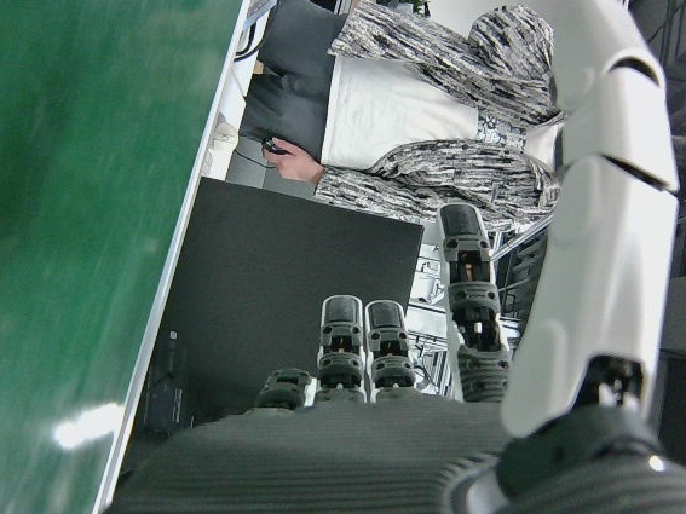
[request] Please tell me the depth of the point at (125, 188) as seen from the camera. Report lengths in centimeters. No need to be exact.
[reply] Close to 21 centimeters.
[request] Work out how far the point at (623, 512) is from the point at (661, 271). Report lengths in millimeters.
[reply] I get 34 millimeters.
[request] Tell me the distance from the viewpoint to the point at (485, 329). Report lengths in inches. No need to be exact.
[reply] 7 inches or so.
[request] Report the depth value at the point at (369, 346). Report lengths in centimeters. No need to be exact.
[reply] Looks like 24 centimeters.
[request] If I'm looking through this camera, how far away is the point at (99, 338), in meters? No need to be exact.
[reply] That's 0.21 meters.
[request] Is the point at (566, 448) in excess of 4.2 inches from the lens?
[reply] No.
